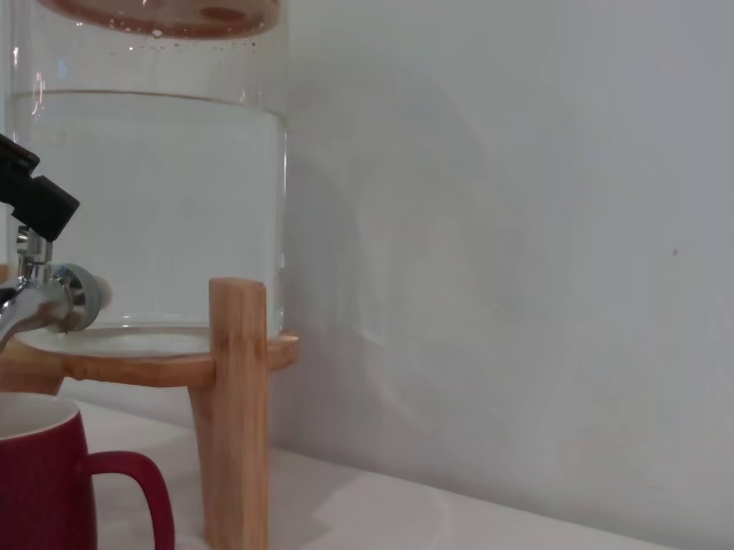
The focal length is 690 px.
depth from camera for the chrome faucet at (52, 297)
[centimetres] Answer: 32.6 cm
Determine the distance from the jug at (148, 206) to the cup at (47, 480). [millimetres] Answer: 137 mm
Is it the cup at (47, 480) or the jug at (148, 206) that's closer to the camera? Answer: The cup
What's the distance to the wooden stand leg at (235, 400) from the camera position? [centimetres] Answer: 34.1 cm
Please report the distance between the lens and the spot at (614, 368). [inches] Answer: 15.8 in
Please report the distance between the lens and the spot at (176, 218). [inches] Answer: 13.9 in
